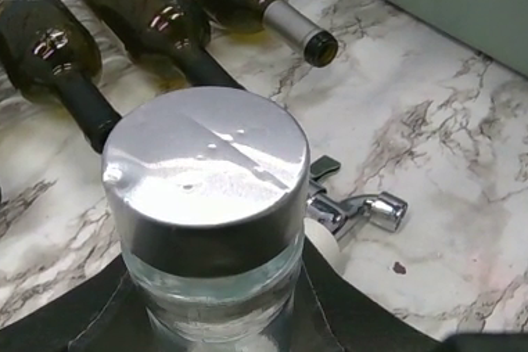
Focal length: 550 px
| line length the wine bottle at column 49, row 54 to the silver cap at column 207, row 165 (centimetres) | 36 |
